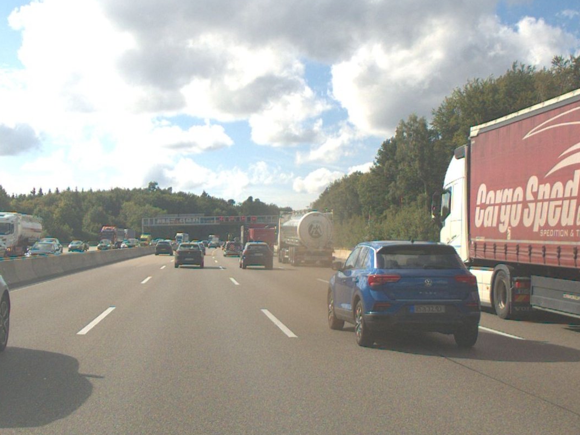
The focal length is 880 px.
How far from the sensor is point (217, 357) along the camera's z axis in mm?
11907

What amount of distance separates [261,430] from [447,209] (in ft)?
52.5

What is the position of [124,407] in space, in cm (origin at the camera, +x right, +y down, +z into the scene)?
(-154, 169, 812)

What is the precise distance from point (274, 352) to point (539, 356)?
11.9 ft

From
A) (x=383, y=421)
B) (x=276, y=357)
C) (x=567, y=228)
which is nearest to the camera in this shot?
(x=383, y=421)

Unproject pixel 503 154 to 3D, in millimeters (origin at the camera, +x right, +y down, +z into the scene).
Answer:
(4437, -1254, 18968)

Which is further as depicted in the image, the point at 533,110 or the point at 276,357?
the point at 533,110

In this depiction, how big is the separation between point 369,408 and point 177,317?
1011cm

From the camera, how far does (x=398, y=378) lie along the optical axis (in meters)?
10.3

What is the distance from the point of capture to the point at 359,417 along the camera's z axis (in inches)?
311

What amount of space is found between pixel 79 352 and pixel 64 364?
0.97 meters

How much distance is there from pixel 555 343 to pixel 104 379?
7581 millimetres

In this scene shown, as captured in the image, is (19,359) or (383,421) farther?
(19,359)

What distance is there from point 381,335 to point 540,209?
6432 millimetres

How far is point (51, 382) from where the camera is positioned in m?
9.46

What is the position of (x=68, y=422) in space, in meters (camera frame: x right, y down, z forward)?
(-1.89, 1.67, 7.37)

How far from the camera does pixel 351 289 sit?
14.4m

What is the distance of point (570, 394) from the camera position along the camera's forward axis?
930 centimetres

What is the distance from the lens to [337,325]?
1651 cm

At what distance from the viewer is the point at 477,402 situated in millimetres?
8721

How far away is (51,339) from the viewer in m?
13.5

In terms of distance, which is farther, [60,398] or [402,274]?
[402,274]

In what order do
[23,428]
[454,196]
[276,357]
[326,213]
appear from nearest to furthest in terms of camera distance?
[23,428] → [276,357] → [454,196] → [326,213]
